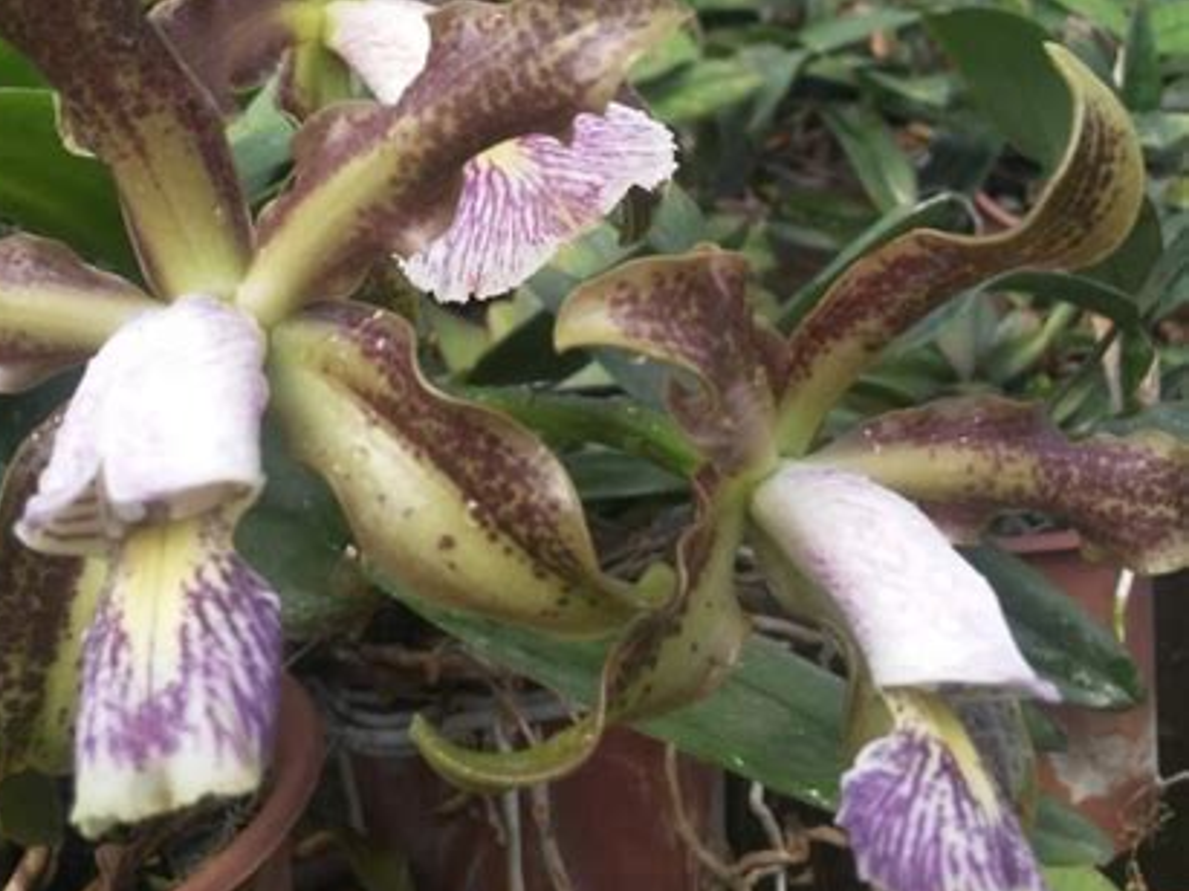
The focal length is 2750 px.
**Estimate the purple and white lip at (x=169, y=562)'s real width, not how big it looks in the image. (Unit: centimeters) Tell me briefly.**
About 2.2 cm across.

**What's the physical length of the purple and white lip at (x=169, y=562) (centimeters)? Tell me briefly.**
Around 4.4 cm, longest side.

